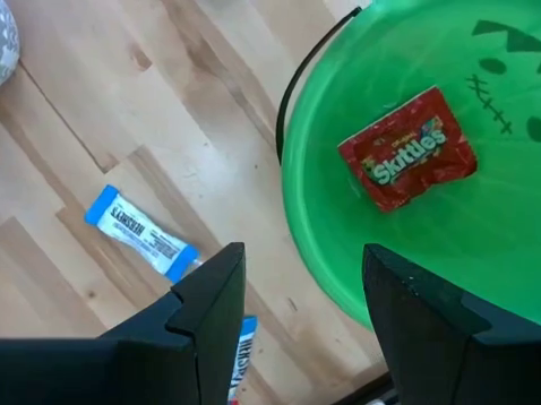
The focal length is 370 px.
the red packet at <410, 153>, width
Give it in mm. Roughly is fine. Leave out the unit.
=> 80
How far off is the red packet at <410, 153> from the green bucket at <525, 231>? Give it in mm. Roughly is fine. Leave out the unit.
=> 92
